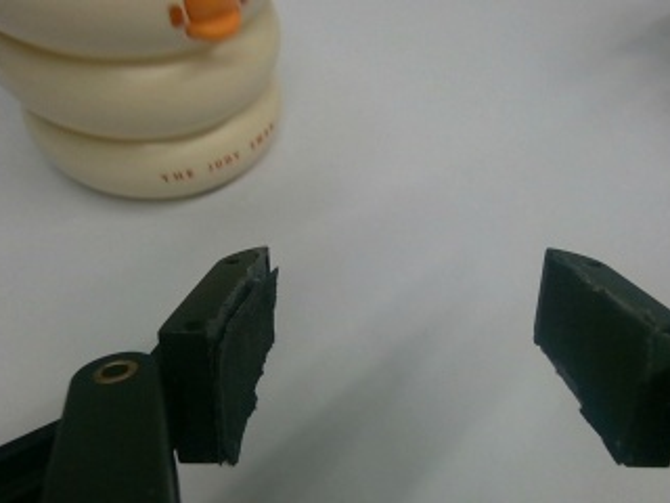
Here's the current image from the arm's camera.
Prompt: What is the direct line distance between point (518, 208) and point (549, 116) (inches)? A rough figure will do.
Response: ~3 in

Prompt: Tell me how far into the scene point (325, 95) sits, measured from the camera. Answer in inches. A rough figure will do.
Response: ~10 in

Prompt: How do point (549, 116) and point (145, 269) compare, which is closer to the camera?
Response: Point (145, 269)

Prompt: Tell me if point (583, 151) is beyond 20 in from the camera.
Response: No

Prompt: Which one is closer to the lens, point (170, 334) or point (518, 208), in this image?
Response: Point (170, 334)

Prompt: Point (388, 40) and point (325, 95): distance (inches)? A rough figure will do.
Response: ~3 in

